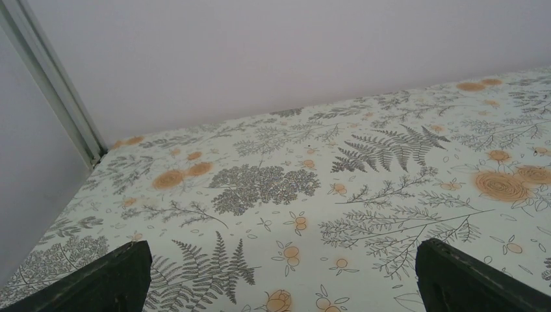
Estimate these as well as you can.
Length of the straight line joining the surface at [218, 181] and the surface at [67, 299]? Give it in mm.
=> 280 mm
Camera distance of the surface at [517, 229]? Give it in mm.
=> 228 mm
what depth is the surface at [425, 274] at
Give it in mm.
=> 89 mm
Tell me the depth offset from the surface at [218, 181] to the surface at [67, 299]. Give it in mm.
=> -279 mm
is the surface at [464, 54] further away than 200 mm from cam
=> yes
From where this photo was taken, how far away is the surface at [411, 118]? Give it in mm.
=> 403 mm
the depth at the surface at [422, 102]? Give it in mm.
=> 444 mm
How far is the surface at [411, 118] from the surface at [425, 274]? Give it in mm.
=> 359 mm
